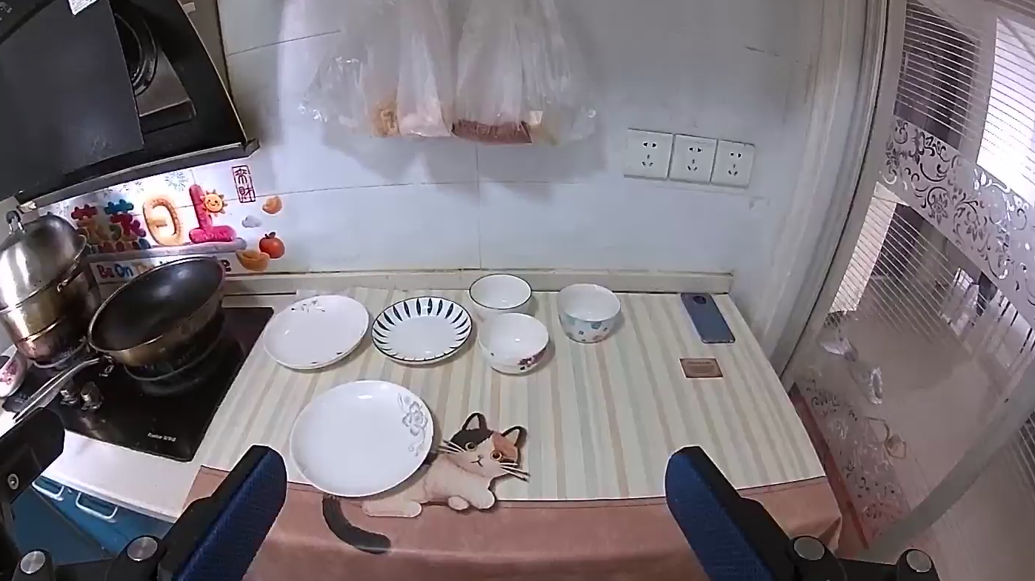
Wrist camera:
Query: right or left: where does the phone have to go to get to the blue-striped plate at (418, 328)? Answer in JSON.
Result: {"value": "left"}
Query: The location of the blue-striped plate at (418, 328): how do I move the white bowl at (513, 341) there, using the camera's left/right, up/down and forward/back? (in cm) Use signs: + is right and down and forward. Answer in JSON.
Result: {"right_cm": -16.8, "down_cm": -2.0, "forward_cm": 7.3}
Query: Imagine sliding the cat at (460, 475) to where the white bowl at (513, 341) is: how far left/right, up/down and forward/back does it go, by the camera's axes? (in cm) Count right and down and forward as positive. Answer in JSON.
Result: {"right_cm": 8.3, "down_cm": -17.2, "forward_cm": 17.3}
